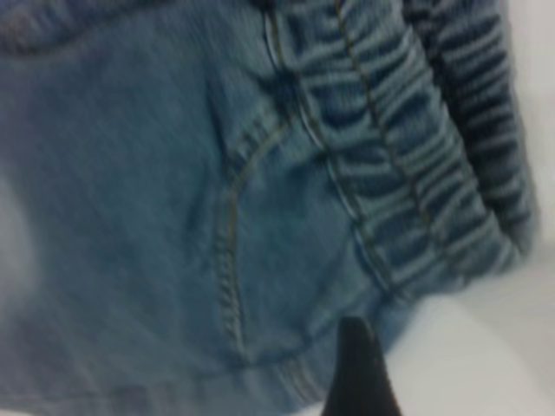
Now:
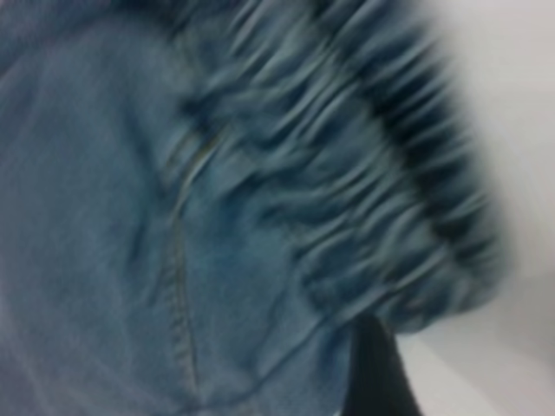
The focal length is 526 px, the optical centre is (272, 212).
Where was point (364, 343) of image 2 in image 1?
on the gripper
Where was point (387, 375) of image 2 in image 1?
on the gripper
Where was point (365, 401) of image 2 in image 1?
on the gripper
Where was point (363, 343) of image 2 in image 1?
on the gripper
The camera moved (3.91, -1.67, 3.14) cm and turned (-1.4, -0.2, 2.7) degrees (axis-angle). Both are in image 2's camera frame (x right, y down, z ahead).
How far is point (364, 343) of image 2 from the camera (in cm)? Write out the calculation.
Same point in image 1: it moves with the camera, so can't triangulate
Estimated depth ≈ 10.9 cm
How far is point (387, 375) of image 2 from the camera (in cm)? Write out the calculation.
Same point in image 1: it moves with the camera, so can't triangulate
Estimated depth ≈ 9.6 cm
